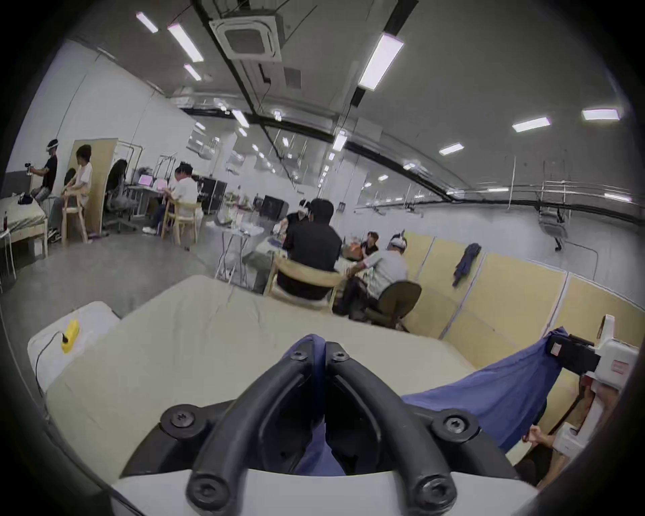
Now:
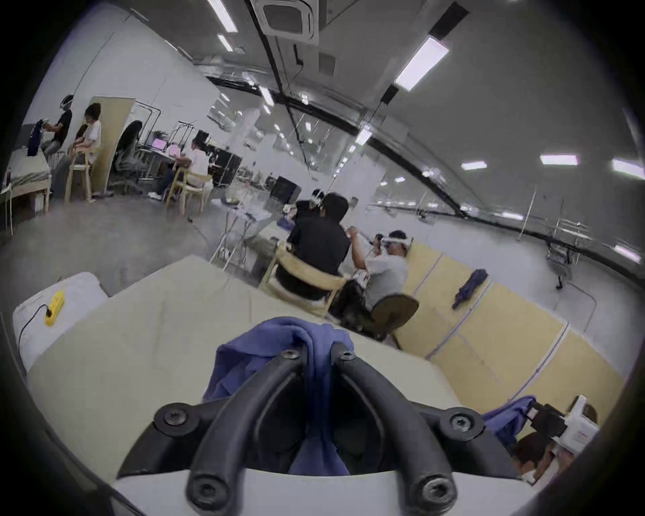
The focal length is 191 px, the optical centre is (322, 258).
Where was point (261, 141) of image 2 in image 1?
[242, 164]
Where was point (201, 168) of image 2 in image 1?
[190, 197]
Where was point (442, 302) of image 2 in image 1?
[443, 283]
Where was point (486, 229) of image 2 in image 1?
[475, 208]
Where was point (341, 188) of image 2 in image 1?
[326, 195]
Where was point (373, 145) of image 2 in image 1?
[351, 148]
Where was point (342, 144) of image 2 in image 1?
[321, 154]
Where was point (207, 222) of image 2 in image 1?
[203, 249]
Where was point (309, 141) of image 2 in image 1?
[289, 156]
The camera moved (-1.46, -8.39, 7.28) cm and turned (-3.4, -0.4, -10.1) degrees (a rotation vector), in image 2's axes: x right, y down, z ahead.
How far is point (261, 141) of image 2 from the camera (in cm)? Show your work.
Match in image 1: (242, 164)
Lens distortion: too large to triangulate
Estimated depth ≈ 618.5 cm
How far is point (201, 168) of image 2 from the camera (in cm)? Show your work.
Match in image 1: (190, 197)
Lens distortion: too large to triangulate
Estimated depth ≈ 233.6 cm
